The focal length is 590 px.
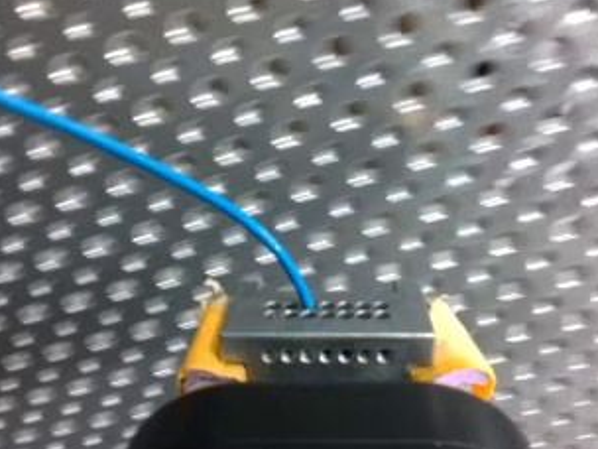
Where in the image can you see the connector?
[321,331]

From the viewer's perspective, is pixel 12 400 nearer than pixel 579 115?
No

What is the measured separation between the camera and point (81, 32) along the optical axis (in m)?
0.183

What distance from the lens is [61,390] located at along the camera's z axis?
10.08 inches

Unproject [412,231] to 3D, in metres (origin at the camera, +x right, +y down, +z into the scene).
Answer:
(0.039, 0.002, 0.205)

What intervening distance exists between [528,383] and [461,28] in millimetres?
142

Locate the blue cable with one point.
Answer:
(144, 162)

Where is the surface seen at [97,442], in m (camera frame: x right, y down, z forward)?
(-0.091, 0.099, 0.270)

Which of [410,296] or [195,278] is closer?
[410,296]

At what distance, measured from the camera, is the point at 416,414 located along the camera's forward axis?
78mm

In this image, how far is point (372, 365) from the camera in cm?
11.3

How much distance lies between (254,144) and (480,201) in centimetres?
7.8

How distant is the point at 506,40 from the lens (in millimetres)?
172

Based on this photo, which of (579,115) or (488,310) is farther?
(488,310)

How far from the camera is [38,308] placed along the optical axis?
235 mm

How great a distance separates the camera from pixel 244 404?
81 millimetres

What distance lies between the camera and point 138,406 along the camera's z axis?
10.13 inches

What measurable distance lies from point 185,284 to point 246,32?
0.096 meters

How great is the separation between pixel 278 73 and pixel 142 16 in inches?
1.68
